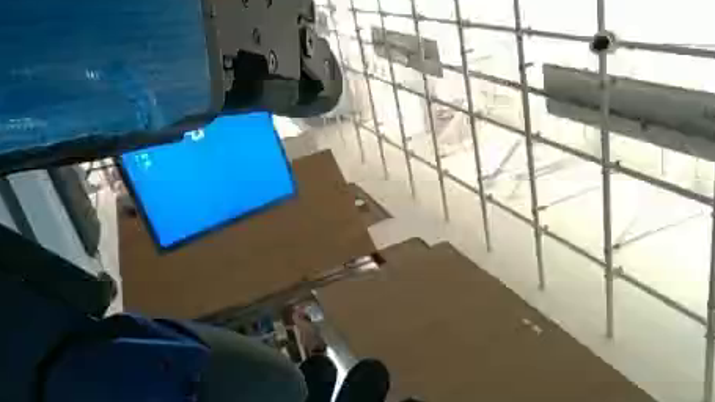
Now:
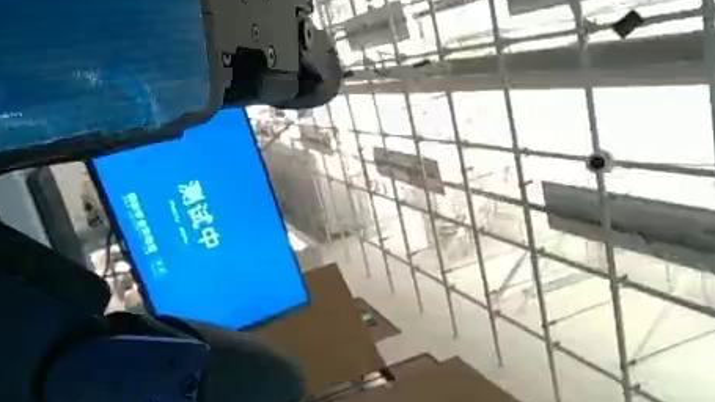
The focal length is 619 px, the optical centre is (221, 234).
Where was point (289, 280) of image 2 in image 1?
[277, 174]
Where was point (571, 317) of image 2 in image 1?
[561, 202]
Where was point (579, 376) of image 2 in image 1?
[564, 259]
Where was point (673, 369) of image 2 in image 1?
[655, 253]
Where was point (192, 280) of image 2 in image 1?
[178, 173]
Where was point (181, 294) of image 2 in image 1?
[169, 194]
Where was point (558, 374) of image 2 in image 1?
[544, 258]
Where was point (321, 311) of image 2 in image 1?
[309, 201]
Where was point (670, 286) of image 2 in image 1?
[662, 172]
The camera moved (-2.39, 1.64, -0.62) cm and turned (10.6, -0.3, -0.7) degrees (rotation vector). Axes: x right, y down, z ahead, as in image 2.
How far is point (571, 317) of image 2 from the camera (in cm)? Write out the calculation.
Same point in image 1: (561, 202)
Lens distortion: small
Corrected for the turn = (561, 202) rotated by (-10.6, 0.3, 0.7) degrees = (568, 321)
Shift in y = 321 - 317 = 4 px, too small to triangulate
Depth by eye ≈ 352.7 cm
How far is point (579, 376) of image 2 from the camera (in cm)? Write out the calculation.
Same point in image 1: (564, 259)
Lens distortion: small
Corrected for the turn = (564, 259) rotated by (-10.6, 0.3, 0.7) degrees = (576, 381)
Shift in y = 381 - 376 = 5 px, too small to triangulate
Depth by eye ≈ 347.8 cm
